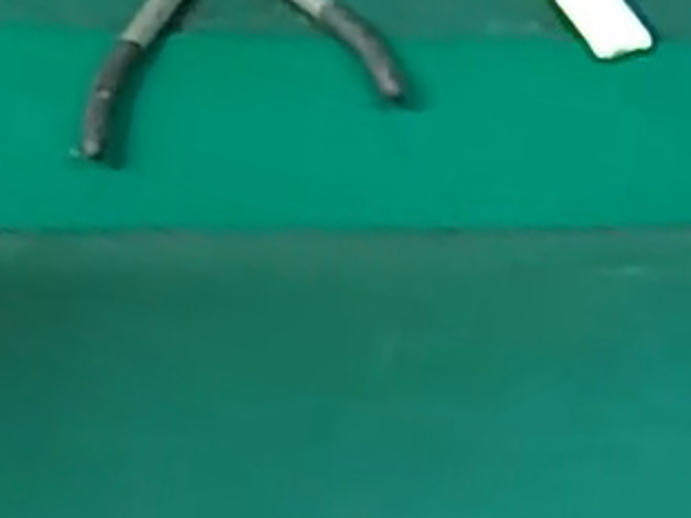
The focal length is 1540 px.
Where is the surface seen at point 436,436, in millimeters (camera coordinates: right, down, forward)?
(26, 50, 434)

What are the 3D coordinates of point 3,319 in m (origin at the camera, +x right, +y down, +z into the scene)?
(-0.105, 0.019, 0.498)

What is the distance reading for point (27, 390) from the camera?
1.564ft

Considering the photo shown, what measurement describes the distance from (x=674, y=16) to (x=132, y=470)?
25.2cm

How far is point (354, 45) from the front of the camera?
21.85 inches

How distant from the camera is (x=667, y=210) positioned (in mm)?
486

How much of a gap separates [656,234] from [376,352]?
9.7 centimetres

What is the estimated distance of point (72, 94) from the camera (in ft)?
1.829

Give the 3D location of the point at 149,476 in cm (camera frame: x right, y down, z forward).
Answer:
(-5.5, 6.2, 44.6)

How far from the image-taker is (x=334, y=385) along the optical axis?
453 mm

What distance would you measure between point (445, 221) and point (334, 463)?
104 mm

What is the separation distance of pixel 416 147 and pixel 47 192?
0.123m

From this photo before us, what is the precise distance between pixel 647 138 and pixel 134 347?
0.179 m

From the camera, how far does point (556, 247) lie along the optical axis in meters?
0.485

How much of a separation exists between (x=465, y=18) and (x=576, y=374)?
0.562 feet

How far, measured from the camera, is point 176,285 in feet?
1.633

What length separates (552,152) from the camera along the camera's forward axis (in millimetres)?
513

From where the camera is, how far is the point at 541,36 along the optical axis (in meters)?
0.549
